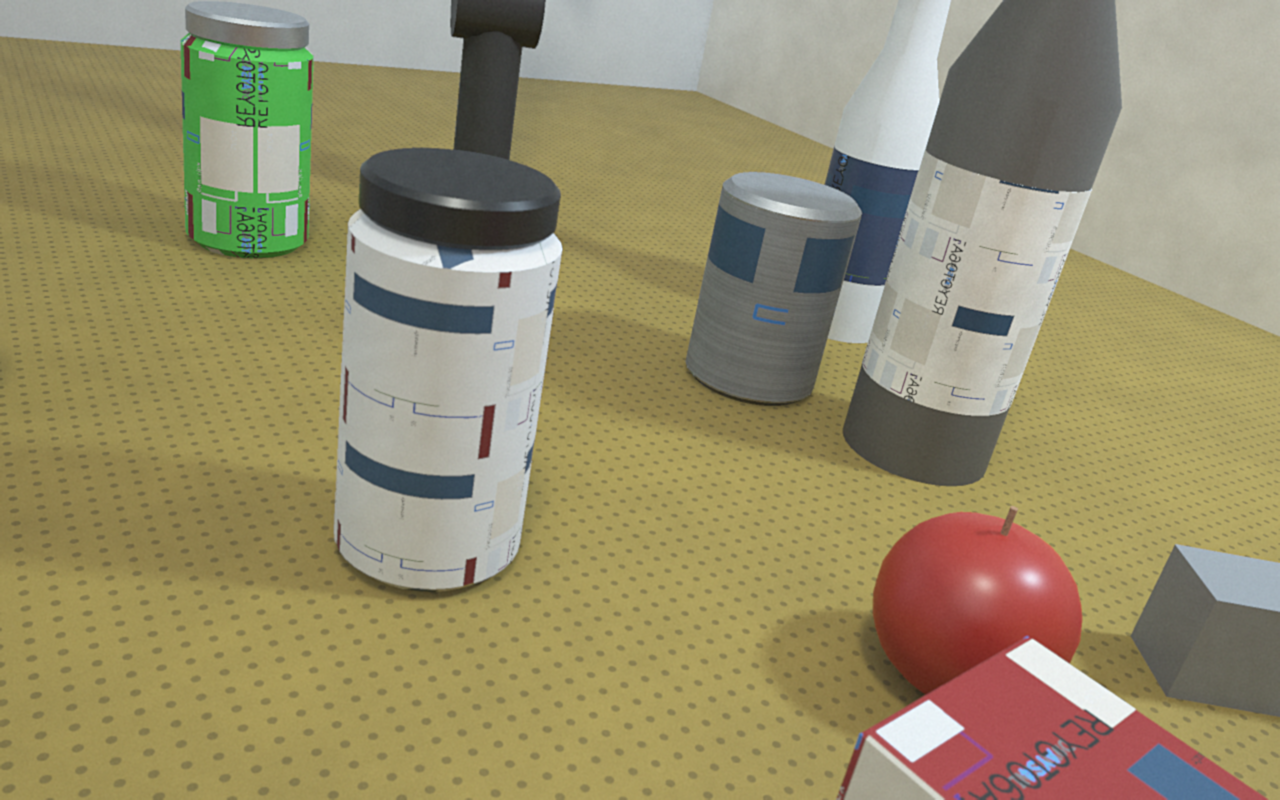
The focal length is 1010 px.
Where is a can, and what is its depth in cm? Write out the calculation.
Position in the image: (770, 287)
Edges: (741, 401), (797, 178)
Span in pixels = √((797 - 741)² + (401 - 178)²) = 230 px
True span ≈ 12.2 cm
Depth = focal length × true span / span in pixels = 1010 × 12.2 / 230 = 53.6 cm
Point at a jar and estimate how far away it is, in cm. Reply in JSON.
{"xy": [442, 363], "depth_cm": 31.1}
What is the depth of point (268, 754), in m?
0.28
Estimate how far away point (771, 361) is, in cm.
52.9
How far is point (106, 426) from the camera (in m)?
0.42
